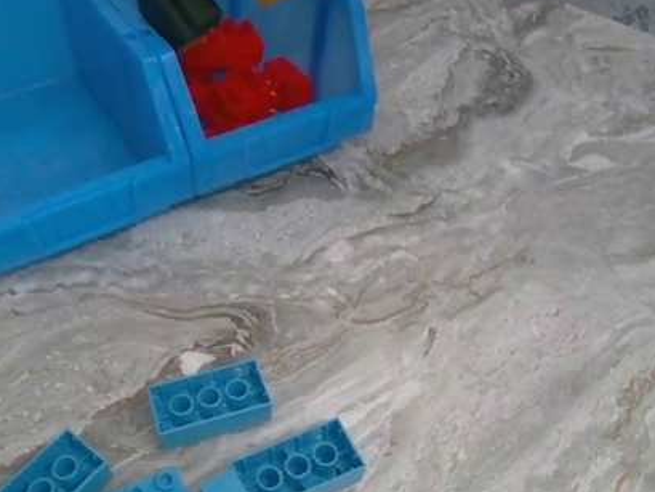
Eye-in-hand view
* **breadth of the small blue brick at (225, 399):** 4 cm.
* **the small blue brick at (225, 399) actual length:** 6 cm.
